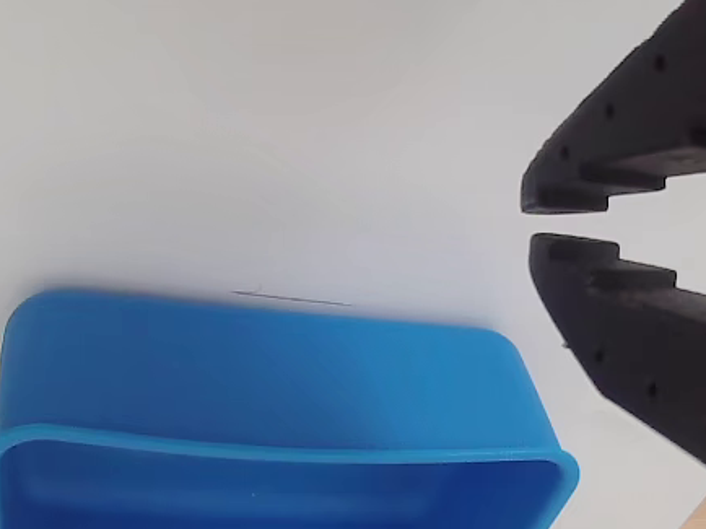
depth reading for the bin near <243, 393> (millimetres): 210
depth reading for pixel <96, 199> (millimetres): 219
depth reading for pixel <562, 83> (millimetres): 236
